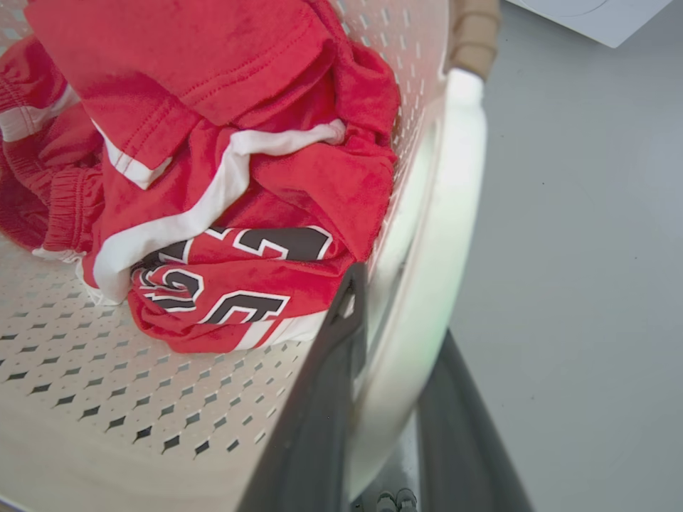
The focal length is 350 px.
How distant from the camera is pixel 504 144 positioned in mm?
432

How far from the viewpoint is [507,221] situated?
16.65 inches

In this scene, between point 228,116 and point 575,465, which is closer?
point 228,116

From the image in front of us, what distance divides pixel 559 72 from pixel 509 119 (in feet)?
0.332

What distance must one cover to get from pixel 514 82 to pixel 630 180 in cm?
20.4

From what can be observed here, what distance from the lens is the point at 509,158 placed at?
43.0 cm

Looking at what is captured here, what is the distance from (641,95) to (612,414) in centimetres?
42.7

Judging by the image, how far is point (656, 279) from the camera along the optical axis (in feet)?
1.337

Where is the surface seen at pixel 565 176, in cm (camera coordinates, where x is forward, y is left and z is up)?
(42.4, -29.0, 10.3)

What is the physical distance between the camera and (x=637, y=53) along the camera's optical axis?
43.2 centimetres

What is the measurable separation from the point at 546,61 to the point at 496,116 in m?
0.109

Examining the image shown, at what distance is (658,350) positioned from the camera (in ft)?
1.308

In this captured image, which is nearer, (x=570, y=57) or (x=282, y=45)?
(x=282, y=45)

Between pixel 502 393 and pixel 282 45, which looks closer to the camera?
pixel 282 45

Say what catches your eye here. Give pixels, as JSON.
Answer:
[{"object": "red garment", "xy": [223, 177]}]

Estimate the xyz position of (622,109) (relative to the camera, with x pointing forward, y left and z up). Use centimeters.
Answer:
(42.8, -38.0, 20.0)

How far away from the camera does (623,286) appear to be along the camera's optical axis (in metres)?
0.409

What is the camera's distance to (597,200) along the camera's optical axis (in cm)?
42.0
